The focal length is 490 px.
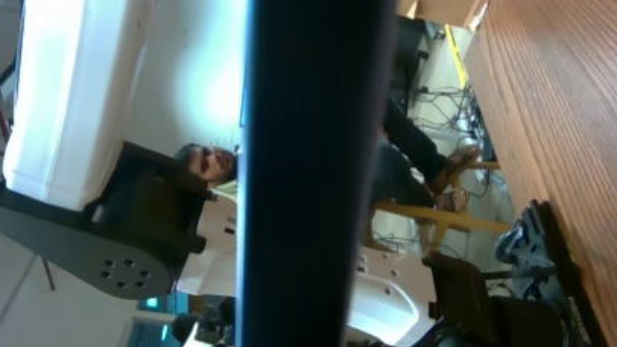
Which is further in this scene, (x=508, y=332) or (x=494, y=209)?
(x=494, y=209)

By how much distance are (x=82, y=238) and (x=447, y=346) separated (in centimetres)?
27.8

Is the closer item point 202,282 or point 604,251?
point 202,282

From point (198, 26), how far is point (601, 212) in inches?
137.42

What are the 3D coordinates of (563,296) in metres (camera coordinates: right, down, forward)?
(0.230, 0.110, 0.440)

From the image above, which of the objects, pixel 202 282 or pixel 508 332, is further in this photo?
pixel 508 332

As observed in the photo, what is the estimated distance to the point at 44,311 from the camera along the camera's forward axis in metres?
3.81

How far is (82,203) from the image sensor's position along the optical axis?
30.6cm

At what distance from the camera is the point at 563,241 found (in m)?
0.48

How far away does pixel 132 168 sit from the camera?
348 mm

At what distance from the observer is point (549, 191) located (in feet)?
1.72

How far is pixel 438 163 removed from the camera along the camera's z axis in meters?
2.28

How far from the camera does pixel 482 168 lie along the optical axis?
239.7cm

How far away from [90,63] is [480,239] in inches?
90.73

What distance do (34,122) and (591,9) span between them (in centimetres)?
52.2

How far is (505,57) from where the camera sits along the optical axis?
68.1 cm

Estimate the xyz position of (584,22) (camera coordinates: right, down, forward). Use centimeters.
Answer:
(29.2, -16.0, 51.6)

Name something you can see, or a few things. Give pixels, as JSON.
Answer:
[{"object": "phone", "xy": [318, 133]}]
